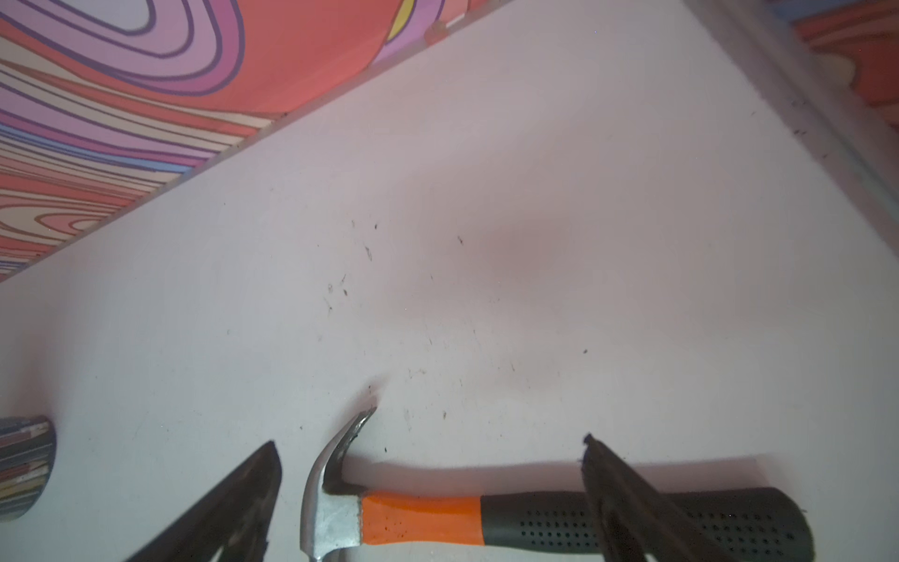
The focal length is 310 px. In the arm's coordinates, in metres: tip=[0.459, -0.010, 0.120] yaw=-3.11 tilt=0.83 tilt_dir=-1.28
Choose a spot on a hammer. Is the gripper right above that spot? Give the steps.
Hammer: pixel (754, 520)
Where the gripper would land: (485, 427)
Gap right in the image ~ 0.121 m
Gap up in the image ~ -0.032 m
Image right, in the arm's axes = (cos(yaw), sin(yaw)) = (cos(-3.11), sin(-3.11)) = (-1.000, -0.032)
Image up, in the arm's axes = (-sin(yaw), cos(yaw)) = (0.032, -1.000)
Move = gap right * image right + gap up * image up = 0.121 * (-1.000, -0.032) + (-0.032) * (0.032, -1.000) = (-0.122, 0.028) m
New position = tip + move = (0.459, -0.010) + (-0.122, 0.028) = (0.337, 0.018) m
Length of the move = sqrt((-0.122)**2 + 0.028**2) = 0.125 m
Lined up (within 0.02 m)? 0.125 >= 0.02, so no
